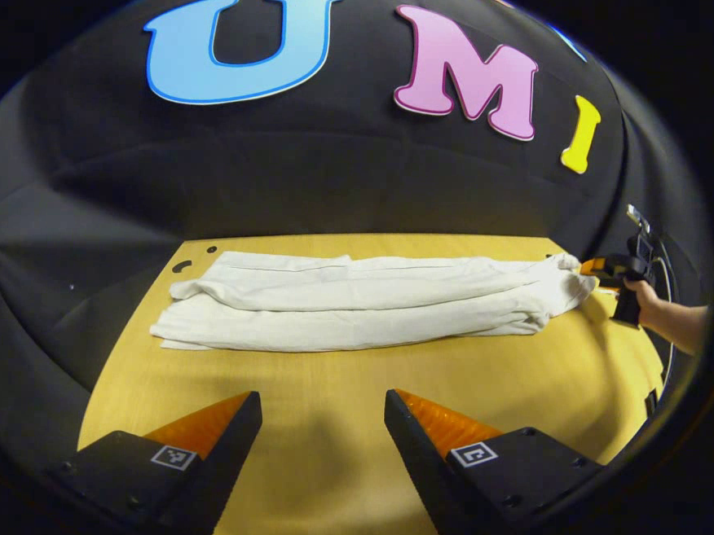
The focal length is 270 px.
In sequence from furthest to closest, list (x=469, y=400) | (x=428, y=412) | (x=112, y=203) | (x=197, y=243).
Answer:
(x=197, y=243) → (x=112, y=203) → (x=469, y=400) → (x=428, y=412)

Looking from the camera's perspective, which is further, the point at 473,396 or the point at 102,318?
the point at 102,318

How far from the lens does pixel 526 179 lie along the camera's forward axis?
471 millimetres

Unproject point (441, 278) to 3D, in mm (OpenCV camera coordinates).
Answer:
(150, 20, 445)

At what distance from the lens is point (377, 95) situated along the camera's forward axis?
324 millimetres

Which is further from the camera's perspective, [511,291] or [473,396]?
[511,291]

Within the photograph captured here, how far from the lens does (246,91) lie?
10.44 inches

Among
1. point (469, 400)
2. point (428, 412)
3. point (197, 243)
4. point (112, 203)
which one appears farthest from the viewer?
point (197, 243)

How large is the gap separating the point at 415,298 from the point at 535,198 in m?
0.451

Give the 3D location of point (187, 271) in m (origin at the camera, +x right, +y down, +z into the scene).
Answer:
(-0.323, 0.006, 0.423)

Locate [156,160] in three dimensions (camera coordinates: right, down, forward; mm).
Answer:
(-338, -223, 317)

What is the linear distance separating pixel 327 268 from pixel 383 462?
350 millimetres

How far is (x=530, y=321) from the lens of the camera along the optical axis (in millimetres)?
383

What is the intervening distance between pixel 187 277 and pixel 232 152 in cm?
26.9

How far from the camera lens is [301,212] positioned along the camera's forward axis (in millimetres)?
493

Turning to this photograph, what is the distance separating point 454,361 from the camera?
31.6 cm

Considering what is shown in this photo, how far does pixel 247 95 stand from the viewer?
271 mm

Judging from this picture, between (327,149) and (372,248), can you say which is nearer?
(327,149)

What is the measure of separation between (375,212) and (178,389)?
478 mm

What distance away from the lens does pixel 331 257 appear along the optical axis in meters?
0.492

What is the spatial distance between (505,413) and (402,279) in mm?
286

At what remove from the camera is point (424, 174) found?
455 mm

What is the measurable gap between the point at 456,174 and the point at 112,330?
87.7 centimetres
